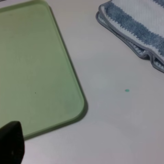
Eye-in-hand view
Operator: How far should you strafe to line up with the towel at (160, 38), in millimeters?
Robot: 127 millimeters to the right to line up with the towel at (160, 38).
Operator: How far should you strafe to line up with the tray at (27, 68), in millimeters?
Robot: 159 millimeters to the left to line up with the tray at (27, 68).
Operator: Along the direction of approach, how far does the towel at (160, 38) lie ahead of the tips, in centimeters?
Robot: 34.9 centimeters along the approach axis.
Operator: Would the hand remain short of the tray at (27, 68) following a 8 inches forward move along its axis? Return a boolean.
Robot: True
